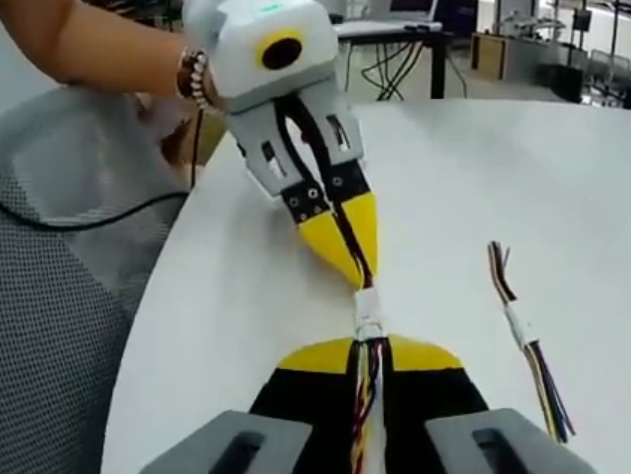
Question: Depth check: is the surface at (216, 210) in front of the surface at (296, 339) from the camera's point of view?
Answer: no

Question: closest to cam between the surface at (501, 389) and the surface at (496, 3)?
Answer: the surface at (501, 389)

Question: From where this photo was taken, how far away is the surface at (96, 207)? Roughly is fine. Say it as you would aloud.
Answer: twenty-four centimetres

